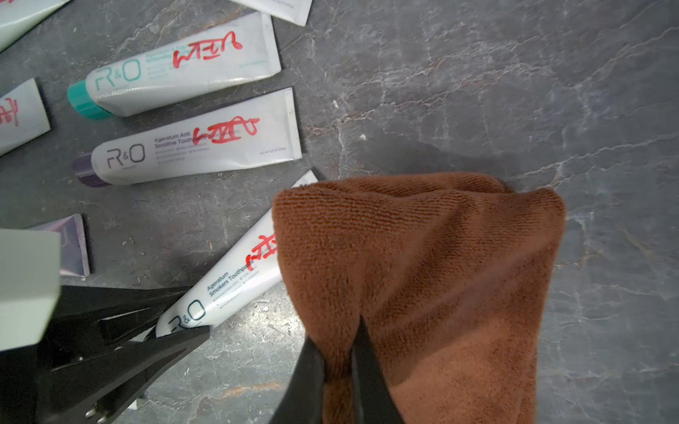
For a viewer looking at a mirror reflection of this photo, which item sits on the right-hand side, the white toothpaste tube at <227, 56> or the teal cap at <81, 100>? the teal cap
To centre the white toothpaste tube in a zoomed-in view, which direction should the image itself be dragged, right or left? right
